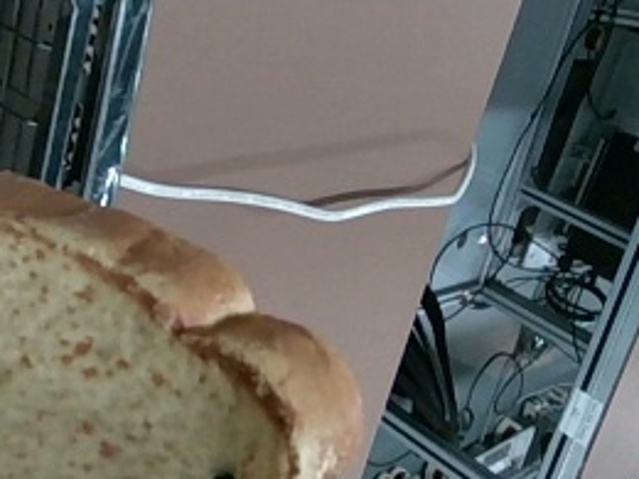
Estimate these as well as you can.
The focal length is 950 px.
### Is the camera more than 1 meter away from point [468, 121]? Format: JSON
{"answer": false}

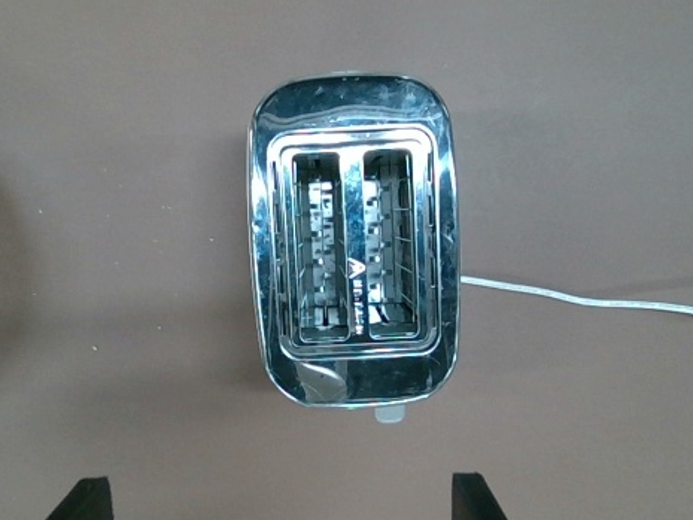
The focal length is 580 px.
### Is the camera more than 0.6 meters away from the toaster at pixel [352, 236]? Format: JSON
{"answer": false}

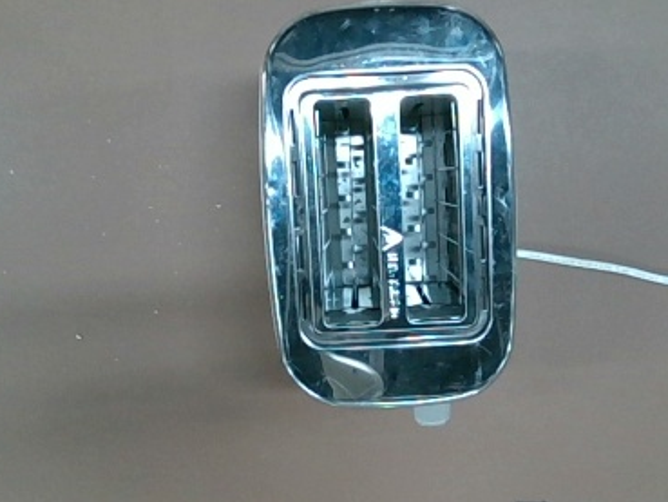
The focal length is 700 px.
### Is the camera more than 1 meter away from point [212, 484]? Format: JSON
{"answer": false}

